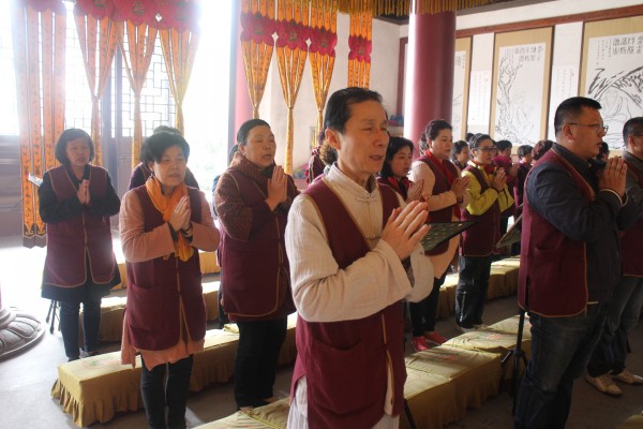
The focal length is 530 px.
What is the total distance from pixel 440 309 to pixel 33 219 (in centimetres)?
344

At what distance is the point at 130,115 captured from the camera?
261 inches

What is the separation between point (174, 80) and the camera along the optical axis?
195 inches

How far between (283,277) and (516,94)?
21.4ft

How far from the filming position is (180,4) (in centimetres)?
478

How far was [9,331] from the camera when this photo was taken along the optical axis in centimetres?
327

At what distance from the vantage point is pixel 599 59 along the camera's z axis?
689 centimetres

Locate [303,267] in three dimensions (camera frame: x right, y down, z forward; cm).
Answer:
(-4, 12, 117)

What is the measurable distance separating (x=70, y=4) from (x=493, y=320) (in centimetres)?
527

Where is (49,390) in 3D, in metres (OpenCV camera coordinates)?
(-1.41, 0.91, 2.74)

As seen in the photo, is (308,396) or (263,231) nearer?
(308,396)

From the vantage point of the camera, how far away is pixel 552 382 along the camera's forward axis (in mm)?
2076

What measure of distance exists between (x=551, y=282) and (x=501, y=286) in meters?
2.88

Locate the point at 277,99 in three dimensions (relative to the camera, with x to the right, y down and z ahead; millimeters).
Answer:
(-657, -1703, 7816)

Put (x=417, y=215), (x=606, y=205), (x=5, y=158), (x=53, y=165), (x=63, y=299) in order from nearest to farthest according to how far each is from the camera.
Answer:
(x=417, y=215) → (x=606, y=205) → (x=63, y=299) → (x=53, y=165) → (x=5, y=158)

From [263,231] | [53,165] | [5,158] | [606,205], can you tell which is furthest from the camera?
[5,158]

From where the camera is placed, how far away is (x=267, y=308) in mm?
2299

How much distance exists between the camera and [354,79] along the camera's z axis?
21.0 ft

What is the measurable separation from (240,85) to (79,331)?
474 centimetres

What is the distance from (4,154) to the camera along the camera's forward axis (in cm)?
653

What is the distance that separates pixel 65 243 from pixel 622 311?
2981mm

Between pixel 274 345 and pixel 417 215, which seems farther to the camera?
pixel 274 345

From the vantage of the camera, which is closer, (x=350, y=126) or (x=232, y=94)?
(x=350, y=126)
